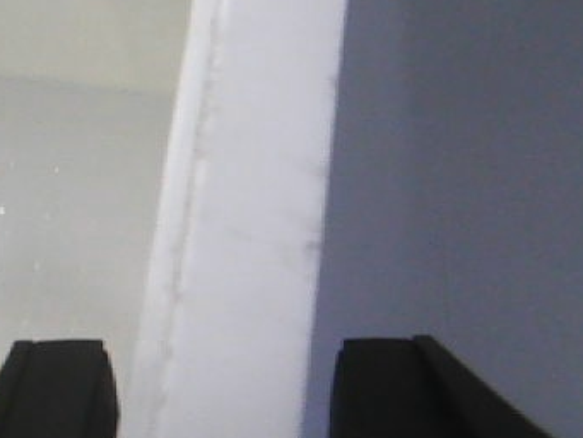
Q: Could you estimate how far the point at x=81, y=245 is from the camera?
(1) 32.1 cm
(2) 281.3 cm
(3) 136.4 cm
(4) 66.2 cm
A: 1
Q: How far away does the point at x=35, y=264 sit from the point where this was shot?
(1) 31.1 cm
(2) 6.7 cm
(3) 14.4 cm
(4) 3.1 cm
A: 1
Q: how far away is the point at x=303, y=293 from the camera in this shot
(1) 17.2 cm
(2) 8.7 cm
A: 2
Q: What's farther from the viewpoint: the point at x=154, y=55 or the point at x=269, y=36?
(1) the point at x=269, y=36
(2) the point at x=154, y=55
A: 2
